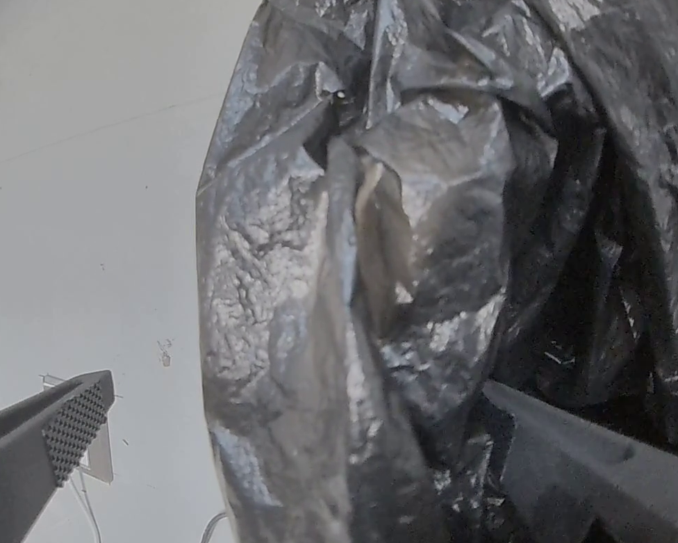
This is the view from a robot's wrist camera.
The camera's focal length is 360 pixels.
Guess how far the surface at column 199, row 51 is from the lens. Answer in inches.
Depth: 12.8 inches.
how far is the surface at column 61, row 12 from the surface at column 142, row 391 in real life
Answer in inches.
Around 23.3 inches.
Work out how far the surface at column 42, row 163 is from the camera's viewpoint. Answer in inches.
14.6 inches.
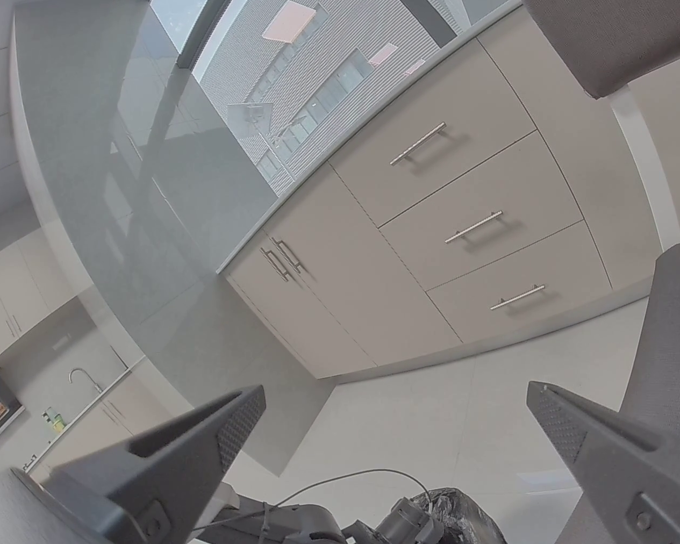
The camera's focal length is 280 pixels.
Guess how far the surface at column 318, row 288 is from the lens. Answer in inches.
Depth: 37.9 inches.
how far is the surface at column 576, row 214 from the surface at column 290, row 101 in real life
Answer in inches.
Around 49.2 inches.
Work out how far the surface at column 322, row 369 is from the camera's viewpoint. Answer in inches.
49.5 inches.
